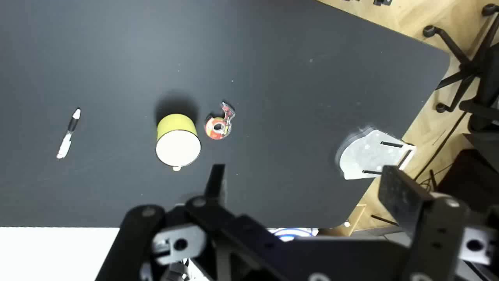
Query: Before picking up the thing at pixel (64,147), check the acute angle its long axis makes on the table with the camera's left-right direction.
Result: roughly 57°
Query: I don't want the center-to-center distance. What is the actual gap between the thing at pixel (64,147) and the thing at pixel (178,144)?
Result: roughly 152 millimeters
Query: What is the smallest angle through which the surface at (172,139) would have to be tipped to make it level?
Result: roughly 5°
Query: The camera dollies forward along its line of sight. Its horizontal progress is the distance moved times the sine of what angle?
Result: roughly 38°
